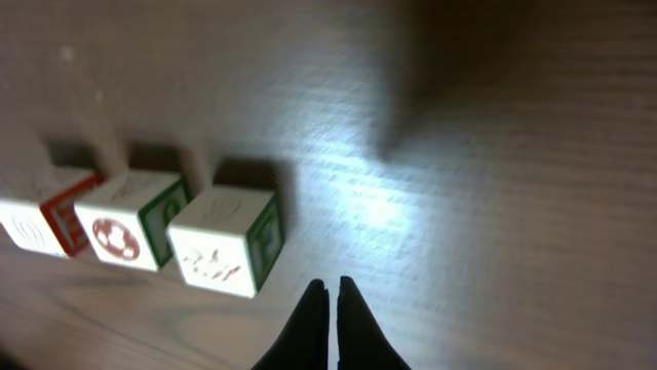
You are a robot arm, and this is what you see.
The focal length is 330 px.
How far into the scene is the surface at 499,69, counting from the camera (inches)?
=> 3.6
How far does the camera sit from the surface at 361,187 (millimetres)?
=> 122
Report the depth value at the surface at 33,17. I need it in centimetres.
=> 12.2
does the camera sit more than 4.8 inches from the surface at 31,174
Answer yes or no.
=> Yes.
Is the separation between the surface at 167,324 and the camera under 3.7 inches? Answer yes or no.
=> No.
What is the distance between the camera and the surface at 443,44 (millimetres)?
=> 92
